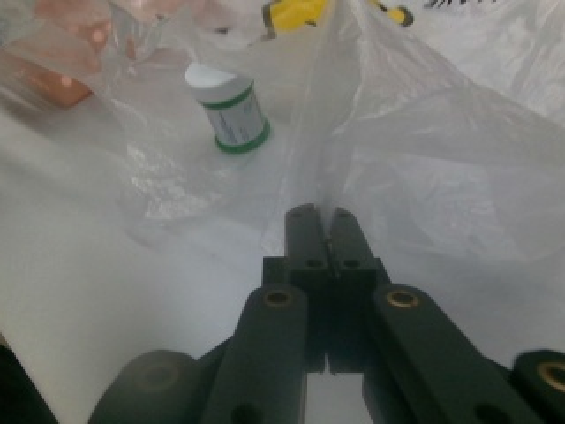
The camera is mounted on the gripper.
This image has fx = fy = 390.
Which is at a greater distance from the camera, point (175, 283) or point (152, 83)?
point (152, 83)
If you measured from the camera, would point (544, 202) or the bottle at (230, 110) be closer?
point (544, 202)
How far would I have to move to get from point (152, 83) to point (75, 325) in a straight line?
21.2 cm
